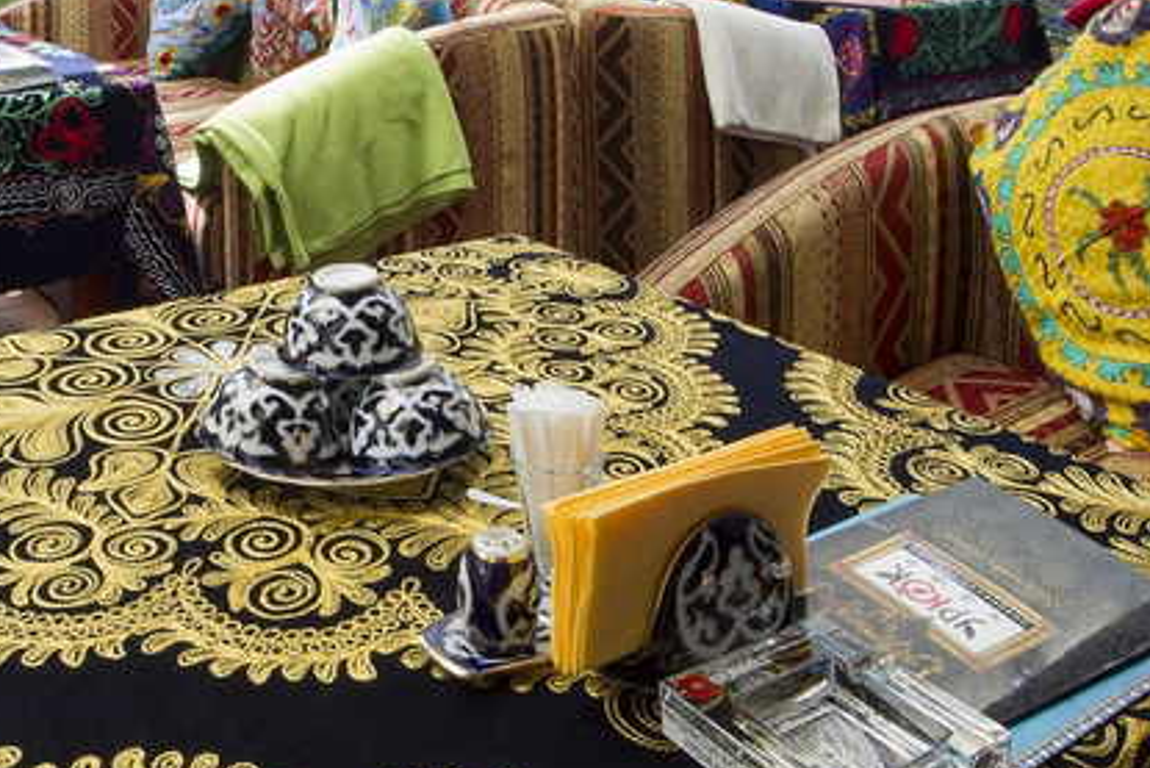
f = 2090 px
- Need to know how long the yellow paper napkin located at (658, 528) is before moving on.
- 16.6 cm
